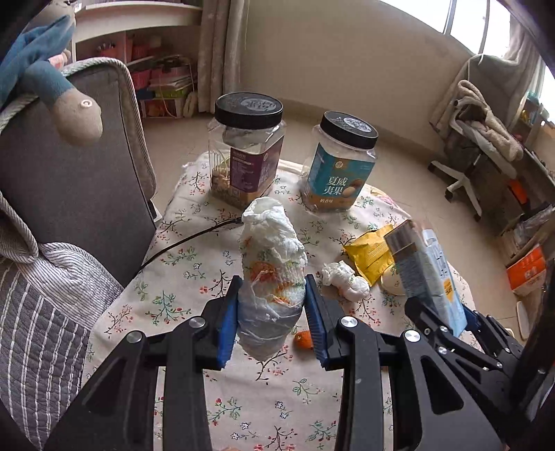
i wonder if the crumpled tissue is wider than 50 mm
no
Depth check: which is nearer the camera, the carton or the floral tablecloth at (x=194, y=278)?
the carton
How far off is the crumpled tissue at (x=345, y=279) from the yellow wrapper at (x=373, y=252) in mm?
80 mm
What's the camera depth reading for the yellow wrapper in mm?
304 mm
